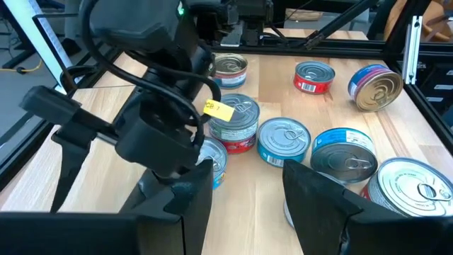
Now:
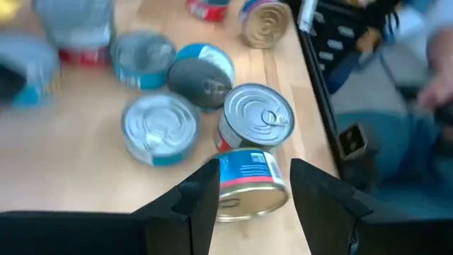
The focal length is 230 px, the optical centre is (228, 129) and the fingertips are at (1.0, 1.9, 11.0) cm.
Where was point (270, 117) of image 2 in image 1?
[429, 192]
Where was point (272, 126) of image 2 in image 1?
[434, 201]
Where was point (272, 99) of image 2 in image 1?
[424, 172]
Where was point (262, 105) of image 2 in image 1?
[414, 178]
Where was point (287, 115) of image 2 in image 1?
[447, 188]
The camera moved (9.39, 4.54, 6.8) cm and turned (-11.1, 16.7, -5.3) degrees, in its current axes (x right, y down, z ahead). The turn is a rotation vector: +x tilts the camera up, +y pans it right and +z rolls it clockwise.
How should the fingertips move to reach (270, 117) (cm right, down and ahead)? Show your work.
Same point in image 1: (429, 192)
Lens distortion: small
With the camera's turn undone = (429, 192) rotated by (11.1, -16.7, 5.3) degrees = (325, 151)
Parallax in x = 325 - 270 = 55 px
Pixels from centre = 325 - 228 = 97 px
Depth = (focal length · move right - pixels from centre · move ahead) / parallax = (230 · 9.39 - 97 · 6.8) / 55 = (2159.7 - 659.6) / 55 = 1500.1 / 55 = 27.3 cm
Right of the camera = (x - centre x) · depth / focal length = (270 - 228) · 27.3 / 230 = 5.0 cm
Down from the camera = (y - centre y) · depth / focal length = (117 - 129) · 27.3 / 230 = -1.4 cm
Offset = (right, down, depth) - fingertips = (5.0, -1.4, 27.3) - (1.0, 1.9, 11.0) = (4.0, -3.3, 16.3) cm
Would closing now pinch that exact spot? no
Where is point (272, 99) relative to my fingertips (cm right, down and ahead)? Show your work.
Same point in image 1: (424, 172)
Lens distortion: small
With the camera's turn undone = (424, 172) rotated by (11.1, -16.7, 5.3) degrees = (325, 135)
Parallax in x = 325 - 272 = 53 px
Pixels from centre = 325 - 228 = 97 px
Depth = (focal length · move right - pixels from centre · move ahead) / parallax = (230 · 9.39 - 97 · 6.8) / 53 = (2159.7 - 659.6) / 53 = 1500.1 / 53 = 28.3 cm
Right of the camera = (x - centre x) · depth / focal length = (272 - 228) · 28.3 / 230 = 5.4 cm
Down from the camera = (y - centre y) · depth / focal length = (99 - 129) · 28.3 / 230 = -3.7 cm
Offset = (right, down, depth) - fingertips = (5.4, -3.7, 28.3) - (1.0, 1.9, 11.0) = (4.4, -5.6, 17.3) cm
Would closing now pinch that exact spot? no
